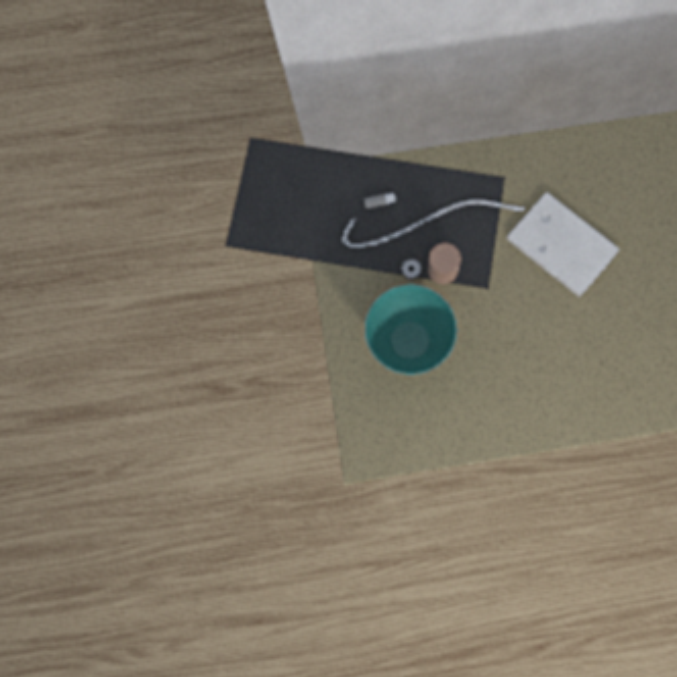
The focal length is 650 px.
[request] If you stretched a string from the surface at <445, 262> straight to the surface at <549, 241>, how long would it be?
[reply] Roughly 7.8 inches.
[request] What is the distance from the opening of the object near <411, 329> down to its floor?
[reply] Roughly 3.0 inches.
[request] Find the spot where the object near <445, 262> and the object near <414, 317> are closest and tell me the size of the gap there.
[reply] Roughly 1.7 inches.
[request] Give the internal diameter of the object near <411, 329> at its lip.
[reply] Roughly 5.6 inches.
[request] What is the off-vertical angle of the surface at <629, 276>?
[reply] Roughly 90 degrees.
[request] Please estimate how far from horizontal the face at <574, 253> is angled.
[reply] Roughly 0 degrees.
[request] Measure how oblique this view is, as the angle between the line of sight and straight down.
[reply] Roughly 14 degrees.
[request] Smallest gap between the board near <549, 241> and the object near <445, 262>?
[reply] Roughly 4.0 inches.
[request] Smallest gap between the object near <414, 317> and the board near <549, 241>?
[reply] Roughly 7.4 inches.
